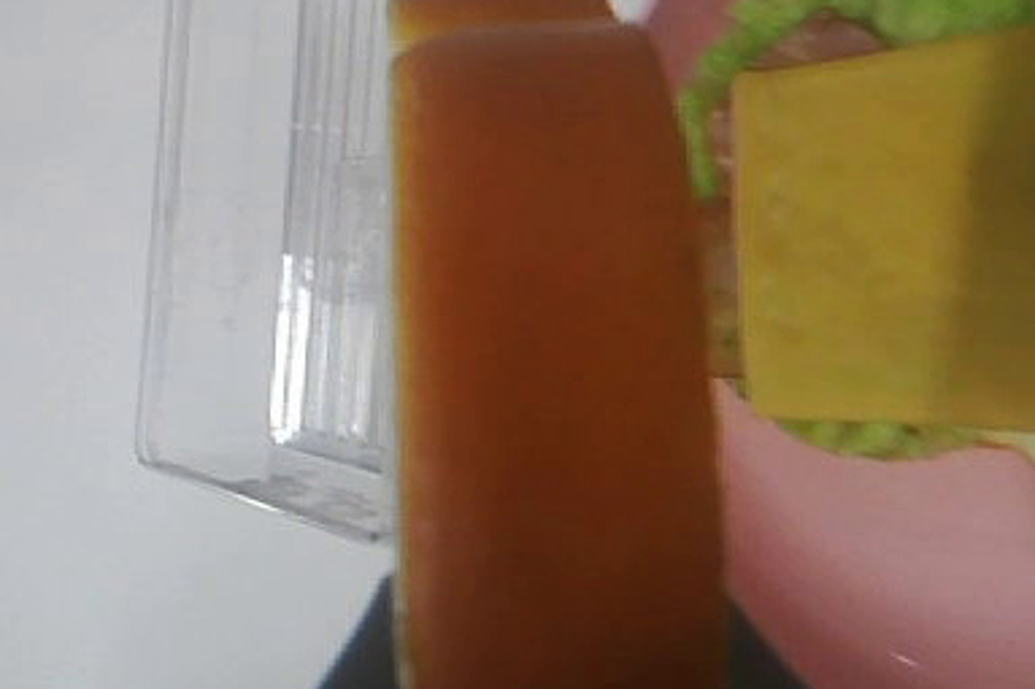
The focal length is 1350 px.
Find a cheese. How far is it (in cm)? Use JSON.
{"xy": [925, 190], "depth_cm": 27.9}
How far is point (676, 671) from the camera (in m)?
0.08
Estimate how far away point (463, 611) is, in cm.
7.9
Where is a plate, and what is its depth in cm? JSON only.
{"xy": [990, 622], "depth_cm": 29.9}
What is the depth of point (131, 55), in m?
0.57
